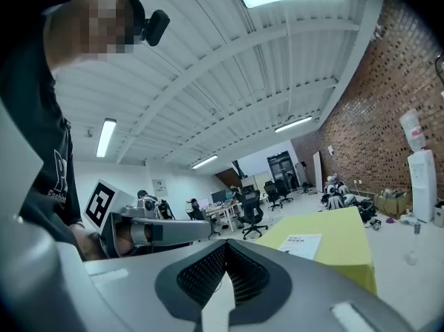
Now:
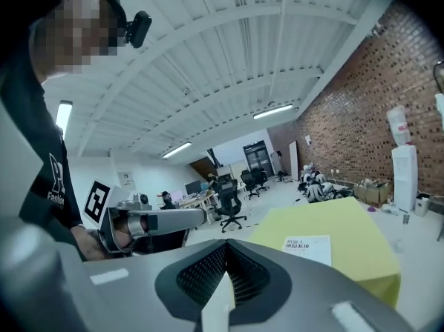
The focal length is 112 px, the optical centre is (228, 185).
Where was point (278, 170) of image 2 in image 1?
[303, 182]
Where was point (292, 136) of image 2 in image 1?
[315, 147]
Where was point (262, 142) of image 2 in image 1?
[286, 153]
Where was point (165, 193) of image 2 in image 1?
[193, 200]
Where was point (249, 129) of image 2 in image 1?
[271, 141]
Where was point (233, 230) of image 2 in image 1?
[254, 238]
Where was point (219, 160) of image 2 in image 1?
[243, 171]
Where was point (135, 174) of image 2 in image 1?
[167, 182]
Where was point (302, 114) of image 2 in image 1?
[323, 124]
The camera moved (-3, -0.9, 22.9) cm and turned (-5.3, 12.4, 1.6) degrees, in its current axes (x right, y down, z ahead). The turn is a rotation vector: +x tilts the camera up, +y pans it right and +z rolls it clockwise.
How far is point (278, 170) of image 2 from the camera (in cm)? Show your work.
Match in image 1: (303, 182)
Lens distortion: too large to triangulate
Depth: about 581.1 cm
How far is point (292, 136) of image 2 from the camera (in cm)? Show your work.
Match in image 1: (315, 147)
Lens distortion: too large to triangulate
Depth: about 457.5 cm
